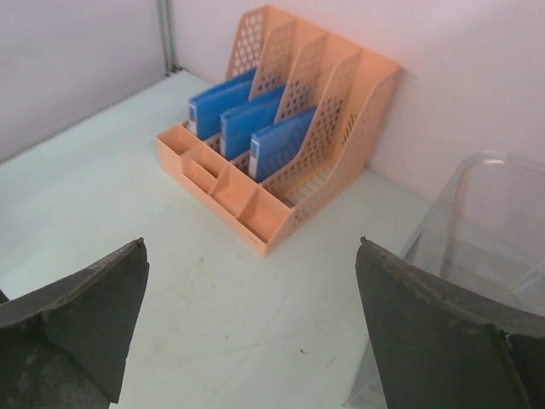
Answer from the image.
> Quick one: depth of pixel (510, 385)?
Around 6.2 cm.
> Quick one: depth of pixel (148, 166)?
Around 81.3 cm.
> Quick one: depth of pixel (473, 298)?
Around 9.0 cm.
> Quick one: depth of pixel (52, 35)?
Around 79.5 cm.
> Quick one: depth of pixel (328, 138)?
Around 80.0 cm.
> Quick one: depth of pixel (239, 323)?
Around 60.6 cm.
